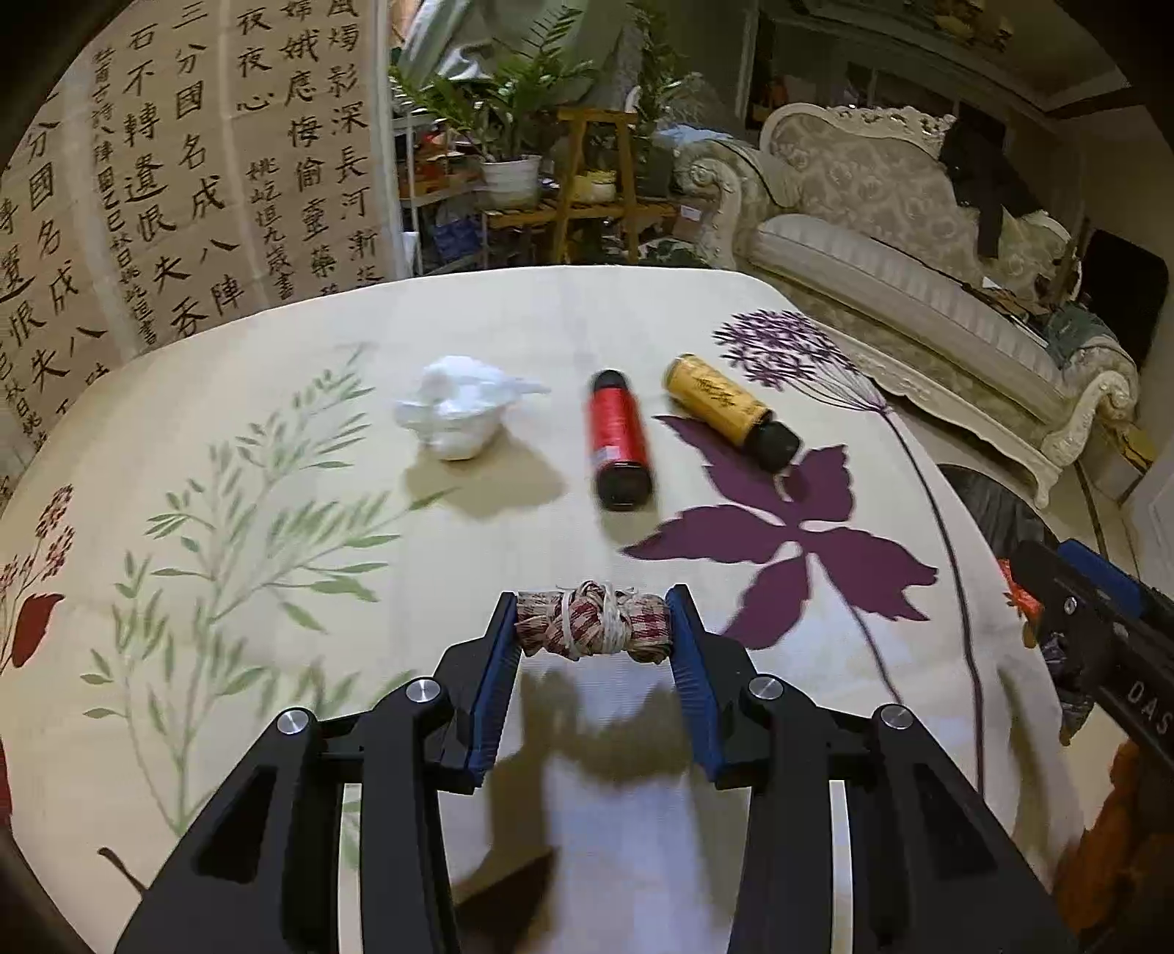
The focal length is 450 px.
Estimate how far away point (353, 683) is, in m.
0.12
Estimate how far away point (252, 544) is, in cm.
14.9
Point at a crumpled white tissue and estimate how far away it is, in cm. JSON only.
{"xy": [463, 415], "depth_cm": 16.1}
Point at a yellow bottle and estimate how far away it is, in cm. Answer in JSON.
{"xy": [731, 412], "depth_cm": 19.0}
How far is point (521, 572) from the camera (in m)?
0.15
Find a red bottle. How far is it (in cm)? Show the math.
Pixel: (618, 441)
Edge pixels: (589, 444), (645, 437)
Size in the image = √((645 − 589)² + (444 − 437)²) = 56 px
Physical size ≈ 2.2 cm
Depth = focal length × physical size ÷ size in the image = 450 × 2.2 ÷ 56 = 17.7 cm
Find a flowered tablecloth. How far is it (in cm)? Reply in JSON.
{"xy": [294, 661], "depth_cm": 12.0}
